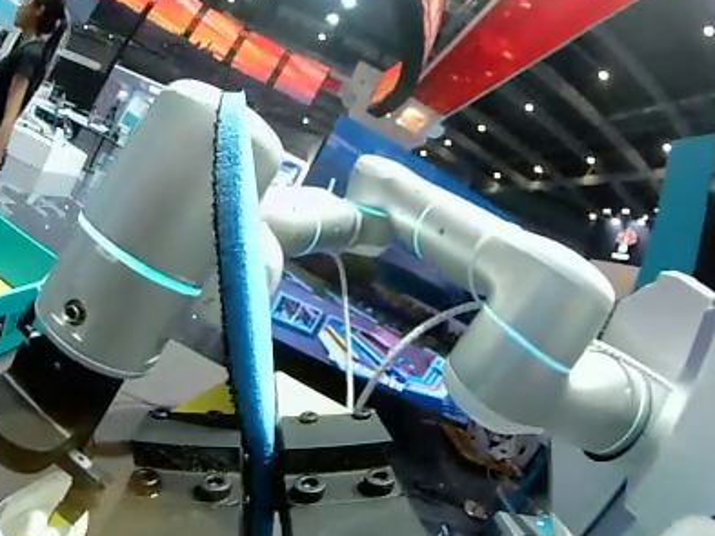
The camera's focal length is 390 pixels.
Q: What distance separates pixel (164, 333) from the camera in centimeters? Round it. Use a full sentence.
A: Along the camera's viewing axis, pixel (164, 333) is 21 cm out.
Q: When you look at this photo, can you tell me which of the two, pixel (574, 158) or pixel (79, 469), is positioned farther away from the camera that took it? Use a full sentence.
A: Given pixel (574, 158) and pixel (79, 469), the farther one from the lens is pixel (574, 158).
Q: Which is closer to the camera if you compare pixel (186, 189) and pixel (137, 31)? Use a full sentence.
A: When pixel (186, 189) and pixel (137, 31) are compared by distance to the camera, the closer is pixel (186, 189).
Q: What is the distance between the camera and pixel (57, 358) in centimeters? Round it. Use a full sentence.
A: Pixel (57, 358) has a depth from the camera of 19 cm.
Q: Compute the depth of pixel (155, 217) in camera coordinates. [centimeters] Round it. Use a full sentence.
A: The distance from the camera to pixel (155, 217) comes out to 18 cm.
